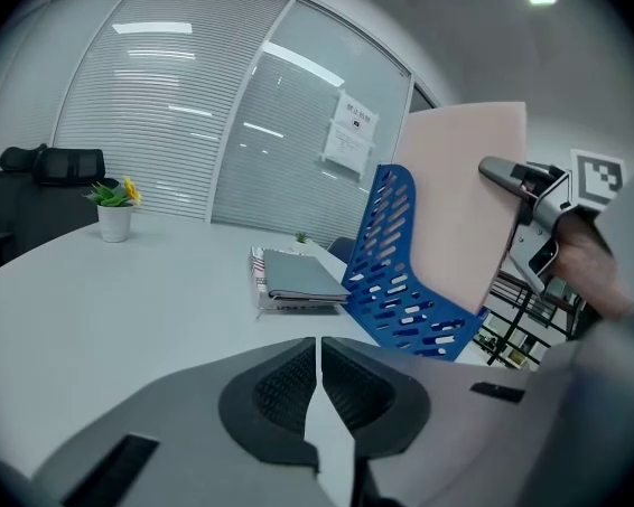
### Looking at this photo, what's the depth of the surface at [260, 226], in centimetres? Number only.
88.3

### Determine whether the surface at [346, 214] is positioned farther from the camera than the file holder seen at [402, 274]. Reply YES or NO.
YES.

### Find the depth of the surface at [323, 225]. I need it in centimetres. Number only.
104.5

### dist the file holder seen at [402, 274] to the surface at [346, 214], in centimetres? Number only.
90.9

